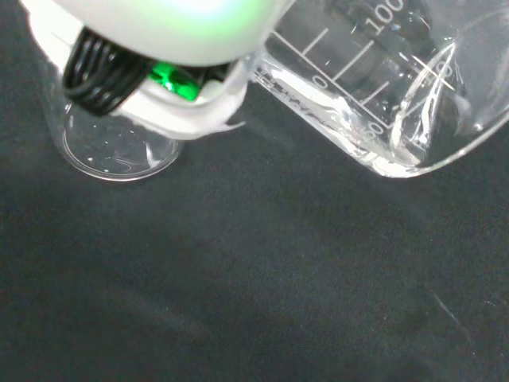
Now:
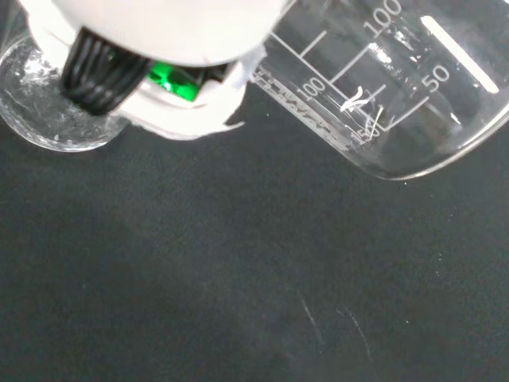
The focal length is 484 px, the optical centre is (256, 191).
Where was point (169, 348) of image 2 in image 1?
[273, 365]
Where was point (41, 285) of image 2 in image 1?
[123, 311]
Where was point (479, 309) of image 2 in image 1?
out of view
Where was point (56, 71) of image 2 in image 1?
hidden
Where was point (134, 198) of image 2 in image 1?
[207, 212]
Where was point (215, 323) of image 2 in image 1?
[323, 332]
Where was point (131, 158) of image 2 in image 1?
[199, 174]
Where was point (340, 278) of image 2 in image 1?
[481, 263]
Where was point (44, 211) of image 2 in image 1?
[119, 238]
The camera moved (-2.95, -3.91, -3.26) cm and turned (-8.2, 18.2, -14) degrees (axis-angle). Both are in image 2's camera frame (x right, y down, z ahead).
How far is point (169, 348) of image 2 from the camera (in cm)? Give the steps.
In image 1: (273, 365)
Lens distortion: small
Without the rotation = (273, 365) rotated by (8.2, -18.2, 14) degrees = (84, 277)
Disparity in x = 84 - 169 = -85 px
Pixels from centre = 84 - 256 = -172 px
Depth = (focal length × move right - pixels from centre × move ahead) / disparity = (484 × (-2.95) - (-172) × (-3.26)) / (-85) = (-1427.8 - 560.72) / (-85) = -1988.52 / (-85) = 23.4 cm
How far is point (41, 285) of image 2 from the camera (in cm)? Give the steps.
In image 1: (123, 311)
Lens distortion: small
Without the rotation = (123, 311) rotated by (8.2, -18.2, 14) degrees = (-80, 192)
Disparity in x = -80 - 41 = -121 px
Pixels from centre = -80 - 256 = -336 px
Depth = (focal length × move right - pixels from centre × move ahead) / disparity = (484 × (-2.95) - (-336) × (-3.26)) / (-121) = (-1427.8 - 1095.36) / (-121) = -2523.16 / (-121) = 20.9 cm
